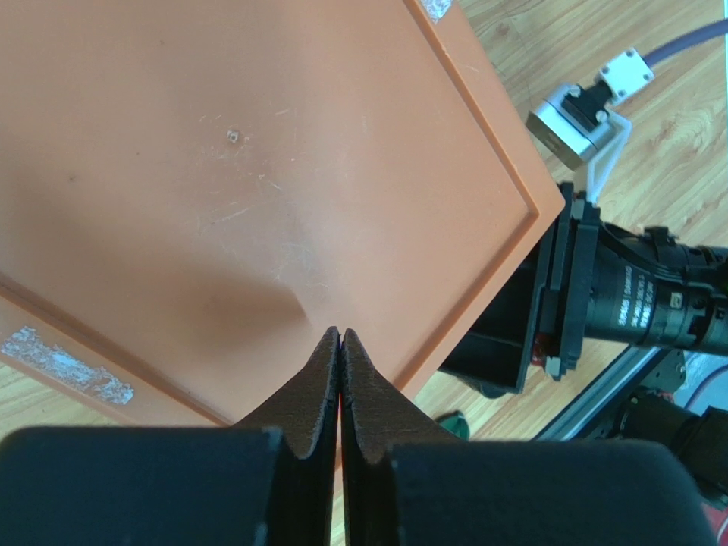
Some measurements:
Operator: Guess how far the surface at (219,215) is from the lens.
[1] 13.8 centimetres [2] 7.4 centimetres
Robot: [1] 13.8 centimetres
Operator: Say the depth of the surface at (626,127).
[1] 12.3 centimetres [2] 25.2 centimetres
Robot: [2] 25.2 centimetres
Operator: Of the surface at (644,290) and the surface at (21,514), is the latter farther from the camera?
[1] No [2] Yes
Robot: [1] No
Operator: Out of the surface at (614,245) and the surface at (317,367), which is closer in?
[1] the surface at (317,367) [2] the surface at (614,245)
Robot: [1] the surface at (317,367)
